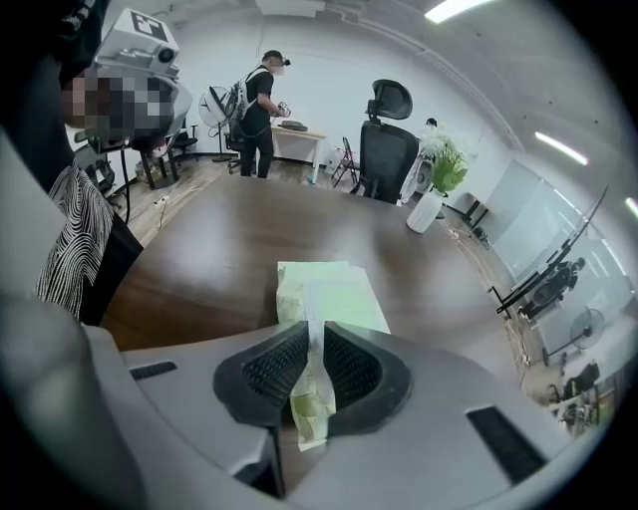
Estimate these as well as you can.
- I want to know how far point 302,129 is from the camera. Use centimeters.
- 199.8 cm
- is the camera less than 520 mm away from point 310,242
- yes
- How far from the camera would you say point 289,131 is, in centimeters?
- 195.6 cm
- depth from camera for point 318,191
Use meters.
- 0.425 m
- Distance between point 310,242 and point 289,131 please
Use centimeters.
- 250.9 cm
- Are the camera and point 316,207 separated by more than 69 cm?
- no
